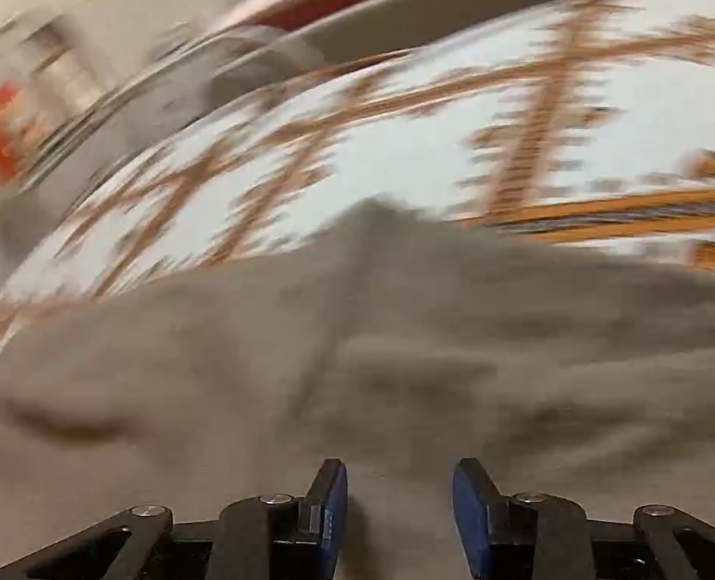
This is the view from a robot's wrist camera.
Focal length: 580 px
<question>How far away from the viewer does the pants at column 554, row 390 sit?</question>
<answer>About 14.7 centimeters.</answer>
<question>What's the range from the camera to the point at column 225, row 327?</question>
<answer>About 26.6 centimeters.</answer>
<question>What distance is the point at column 388, row 75 from the camera at?</question>
<answer>About 50.7 centimeters.</answer>
<question>Does the camera see the point at column 325, row 301 at a greater distance than the point at column 312, row 530? Return a boolean.</question>
<answer>True</answer>
<question>Distance, the point at column 388, row 75 to the pants at column 554, row 390?</question>
<answer>About 42.5 centimeters.</answer>
<question>How long would a straight line from the point at column 410, row 546 to the point at column 312, row 530 be?</question>
<answer>About 5.7 centimeters.</answer>
<question>how far away is the point at column 668, row 67 from the point at column 225, row 327</question>
<answer>About 29.2 centimeters.</answer>
<question>distance camera the point at column 395, row 41</question>
<answer>About 109.8 centimeters.</answer>
